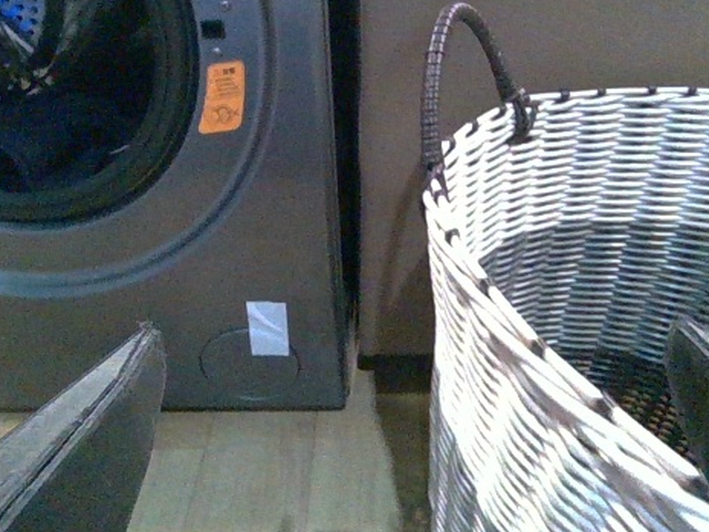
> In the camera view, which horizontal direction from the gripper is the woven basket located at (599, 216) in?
right
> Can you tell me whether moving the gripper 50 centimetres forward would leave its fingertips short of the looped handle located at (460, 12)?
no
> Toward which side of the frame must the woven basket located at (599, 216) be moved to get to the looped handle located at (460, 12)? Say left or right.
left
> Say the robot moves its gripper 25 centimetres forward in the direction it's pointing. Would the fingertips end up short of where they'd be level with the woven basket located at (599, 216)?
yes
